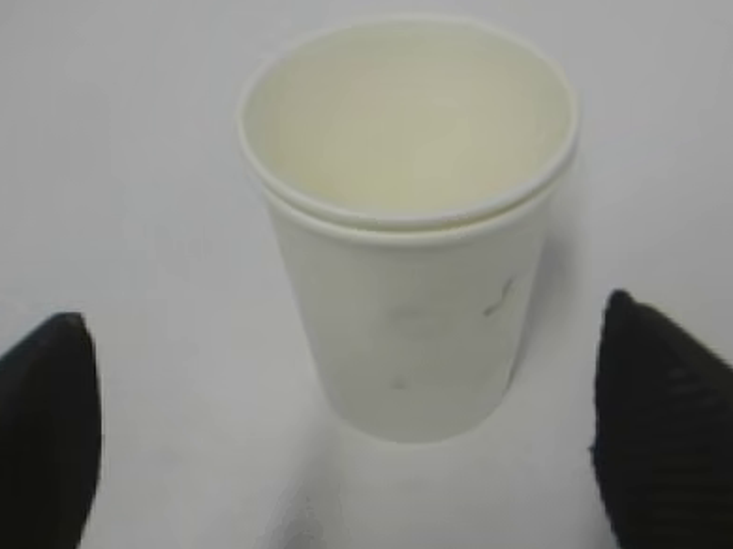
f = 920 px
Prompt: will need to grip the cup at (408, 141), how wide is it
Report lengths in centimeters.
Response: approximately 6.4 cm

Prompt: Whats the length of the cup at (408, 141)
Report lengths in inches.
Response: approximately 4.0 in

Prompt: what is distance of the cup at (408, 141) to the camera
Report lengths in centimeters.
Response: approximately 23.4 cm

